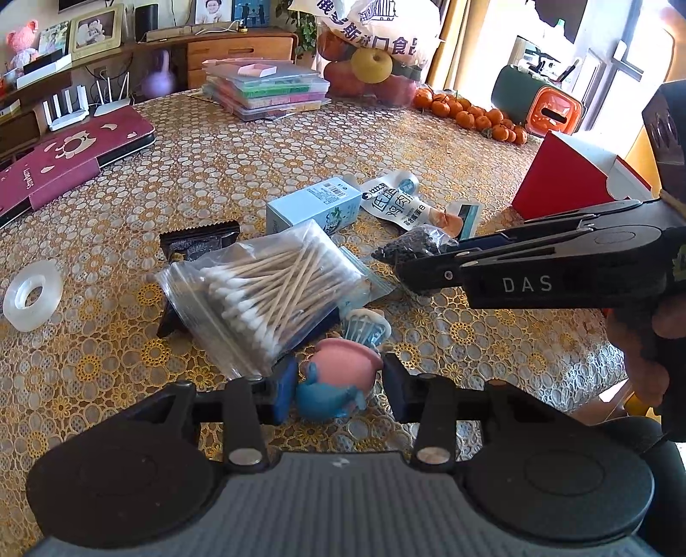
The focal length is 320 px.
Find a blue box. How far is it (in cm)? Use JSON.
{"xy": [332, 202], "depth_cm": 22.9}
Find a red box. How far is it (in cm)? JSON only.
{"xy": [573, 175], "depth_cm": 25.1}
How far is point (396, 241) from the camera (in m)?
0.202
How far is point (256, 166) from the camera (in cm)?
30.3
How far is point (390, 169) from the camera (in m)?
0.339
